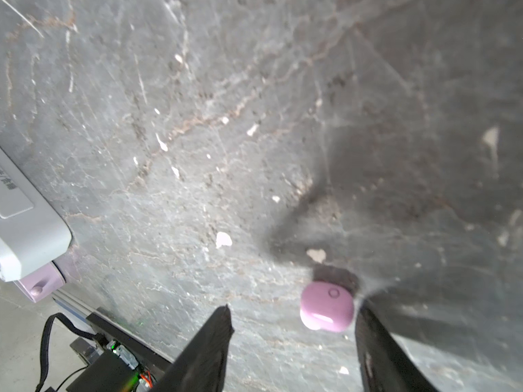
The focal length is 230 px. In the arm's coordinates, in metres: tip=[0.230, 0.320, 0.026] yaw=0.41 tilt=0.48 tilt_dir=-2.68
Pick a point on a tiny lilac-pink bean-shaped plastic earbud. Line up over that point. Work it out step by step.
Tiny lilac-pink bean-shaped plastic earbud: at (327, 307)
Where the gripper would land: (306, 290)
Error right in the image ≈ 0.013 m
Error up in the image ≈ 0.010 m, ignoring height (the point only appears below the landing spot because of the viewpoint)
Image right, in the arm's axes = (cos(yaw), sin(yaw)) = (cos(0.41), sin(0.41)) = (0.917, 0.399)
Image up, in the arm's axes = (-sin(yaw), cos(yaw)) = (-0.399, 0.917)
Move = error right · image right + error up · image up = 0.013 · (0.917, 0.399) + 0.010 · (-0.399, 0.917) = (0.008, 0.014) m
New position = tip + move = (0.230, 0.320) + (0.008, 0.014) = (0.238, 0.334) m
Length of the move = √(0.008² + 0.014²) = 0.016 m
Lined up before the move (within 0.02 m)? 0.016 < 0.02, so yes
